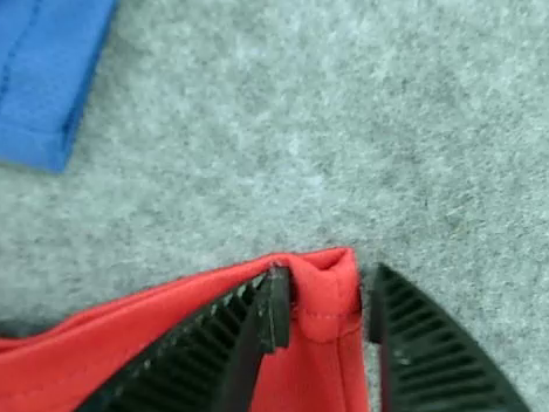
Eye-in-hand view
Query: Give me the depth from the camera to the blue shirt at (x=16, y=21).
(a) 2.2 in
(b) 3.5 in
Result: b
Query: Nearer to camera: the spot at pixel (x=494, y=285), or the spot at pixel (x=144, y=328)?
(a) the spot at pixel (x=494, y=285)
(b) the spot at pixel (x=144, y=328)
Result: b
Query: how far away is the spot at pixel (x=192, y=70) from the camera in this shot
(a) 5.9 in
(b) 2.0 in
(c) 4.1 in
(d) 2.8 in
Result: c
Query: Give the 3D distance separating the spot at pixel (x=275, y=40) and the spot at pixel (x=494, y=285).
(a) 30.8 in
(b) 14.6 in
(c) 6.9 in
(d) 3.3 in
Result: d
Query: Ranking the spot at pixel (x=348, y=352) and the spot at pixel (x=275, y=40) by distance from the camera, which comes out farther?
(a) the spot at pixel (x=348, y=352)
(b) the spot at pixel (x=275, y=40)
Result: a
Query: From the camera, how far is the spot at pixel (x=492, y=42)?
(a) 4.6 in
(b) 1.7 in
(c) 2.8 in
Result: a
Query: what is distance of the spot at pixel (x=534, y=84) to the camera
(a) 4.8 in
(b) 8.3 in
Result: a
